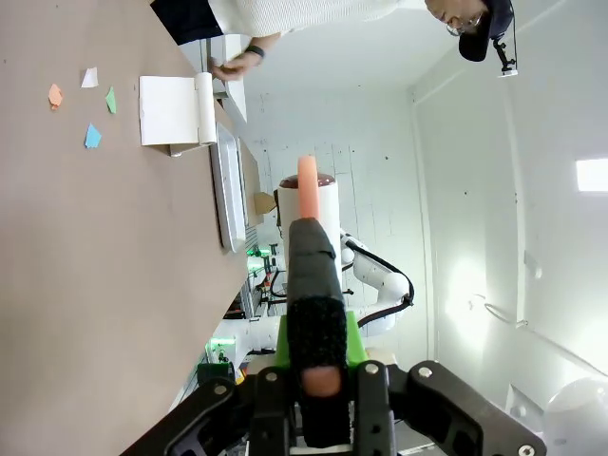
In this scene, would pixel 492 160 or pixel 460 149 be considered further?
pixel 460 149

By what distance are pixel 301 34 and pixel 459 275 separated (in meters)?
2.93

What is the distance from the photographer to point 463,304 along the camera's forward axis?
339.2 centimetres

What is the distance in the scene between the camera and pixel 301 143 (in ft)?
14.26

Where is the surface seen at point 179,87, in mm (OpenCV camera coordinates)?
(-191, -230, 438)

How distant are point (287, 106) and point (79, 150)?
14.343ft

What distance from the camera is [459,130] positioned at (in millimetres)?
3075

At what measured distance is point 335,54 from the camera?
3239mm

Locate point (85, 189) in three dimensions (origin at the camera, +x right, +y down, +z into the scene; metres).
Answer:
(-0.216, -0.054, 0.278)

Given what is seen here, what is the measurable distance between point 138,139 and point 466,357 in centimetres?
371.6

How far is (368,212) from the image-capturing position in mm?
4410

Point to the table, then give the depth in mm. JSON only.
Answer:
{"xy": [77, 286], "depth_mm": 253}

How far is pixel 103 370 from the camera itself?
27.0 cm

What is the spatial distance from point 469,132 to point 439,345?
104.01 inches

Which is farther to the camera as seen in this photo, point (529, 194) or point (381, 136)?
point (381, 136)

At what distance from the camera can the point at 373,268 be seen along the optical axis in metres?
1.31

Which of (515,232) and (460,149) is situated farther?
(460,149)

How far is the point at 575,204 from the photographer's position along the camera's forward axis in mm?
1667
